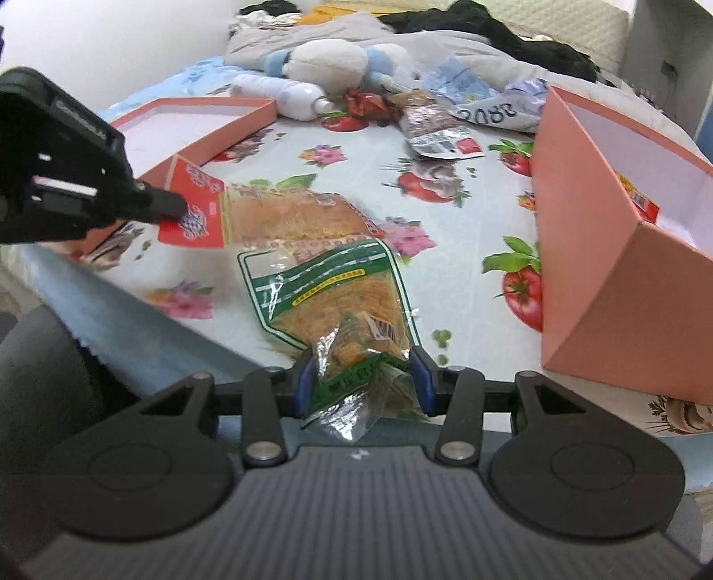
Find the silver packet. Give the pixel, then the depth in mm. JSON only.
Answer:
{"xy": [435, 130], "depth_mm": 406}

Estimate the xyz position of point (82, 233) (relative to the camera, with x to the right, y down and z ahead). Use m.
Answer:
(-0.178, -0.028, 0.154)

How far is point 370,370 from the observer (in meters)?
0.138

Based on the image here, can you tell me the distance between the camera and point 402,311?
0.170 m

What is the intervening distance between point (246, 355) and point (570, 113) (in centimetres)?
32.1

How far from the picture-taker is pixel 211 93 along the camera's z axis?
0.584 metres

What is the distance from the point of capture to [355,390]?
139 millimetres

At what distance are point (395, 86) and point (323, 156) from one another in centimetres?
23.2

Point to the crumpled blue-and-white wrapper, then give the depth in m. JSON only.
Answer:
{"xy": [490, 105], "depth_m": 0.422}

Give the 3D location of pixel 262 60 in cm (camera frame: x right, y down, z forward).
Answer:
(-25.0, -54.5, 68.0)

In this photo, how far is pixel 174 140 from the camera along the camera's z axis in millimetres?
414

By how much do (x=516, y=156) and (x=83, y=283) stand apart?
21.21 inches

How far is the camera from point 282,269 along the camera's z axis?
0.608ft

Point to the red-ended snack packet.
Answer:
[268, 214]

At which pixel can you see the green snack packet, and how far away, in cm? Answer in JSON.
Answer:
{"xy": [330, 295], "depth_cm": 17.3}

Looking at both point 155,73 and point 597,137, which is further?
point 155,73

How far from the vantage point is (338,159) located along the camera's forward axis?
369mm

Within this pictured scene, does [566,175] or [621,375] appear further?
[566,175]

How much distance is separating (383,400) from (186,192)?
0.596 ft

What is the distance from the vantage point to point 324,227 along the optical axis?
0.234 meters

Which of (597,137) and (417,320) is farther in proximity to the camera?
(597,137)
